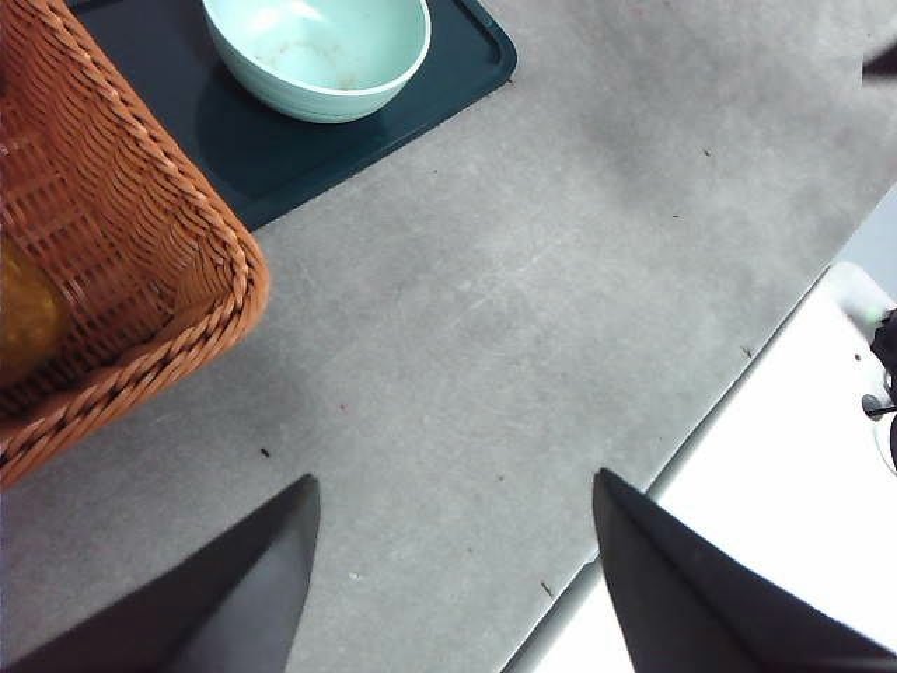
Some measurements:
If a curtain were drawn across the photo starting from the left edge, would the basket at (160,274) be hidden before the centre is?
yes
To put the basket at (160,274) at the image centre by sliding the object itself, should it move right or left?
right
